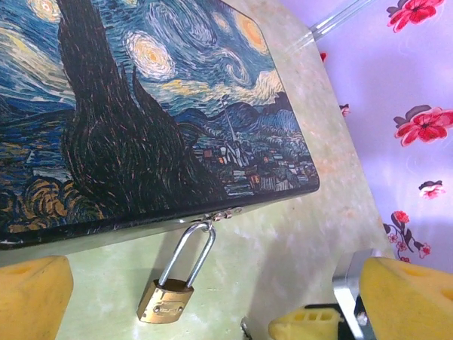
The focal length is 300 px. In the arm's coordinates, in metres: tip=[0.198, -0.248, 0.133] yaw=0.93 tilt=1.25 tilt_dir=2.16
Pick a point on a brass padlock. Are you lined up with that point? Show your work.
Brass padlock: at (167, 296)
Where the gripper would land if lowered vertically: (154, 271)
Offset right in the picture: about 0.052 m
Offset up in the picture: about 0.004 m
Picture right, in the arm's axes = (cos(yaw), sin(yaw)) = (cos(0.93), sin(0.93)) = (0.598, 0.802)
Picture up, in the arm's axes = (-sin(yaw), cos(yaw)) = (-0.802, 0.598)
Move = offset right * picture right + offset up * picture up = 0.052 * (0.598, 0.802) + 0.004 * (-0.802, 0.598) = (0.028, 0.044) m
New position = tip + move = (0.198, -0.248) + (0.028, 0.044) = (0.226, -0.204) m
Distance to move = sqrt(0.028^2 + 0.044^2) = 0.052 m
Lined up (within 0.02 m)? 0.052 >= 0.02, so no
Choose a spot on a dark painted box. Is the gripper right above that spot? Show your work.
Dark painted box: at (130, 106)
Where the gripper would land if lowered vertically: (154, 271)
Offset right in the picture: about -0.026 m
Offset up in the picture: about 0.069 m
Picture right, in the arm's axes = (cos(yaw), sin(yaw)) = (cos(0.93), sin(0.93)) = (0.598, 0.802)
Picture up, in the arm's axes = (-sin(yaw), cos(yaw)) = (-0.802, 0.598)
Move = offset right * picture right + offset up * picture up = -0.026 * (0.598, 0.802) + 0.069 * (-0.802, 0.598) = (-0.071, 0.020) m
New position = tip + move = (0.198, -0.248) + (-0.071, 0.020) = (0.127, -0.228) m
Distance to move = sqrt((-0.071)^2 + 0.020^2) = 0.074 m
Lined up (within 0.02 m)? 0.074 >= 0.02, so no
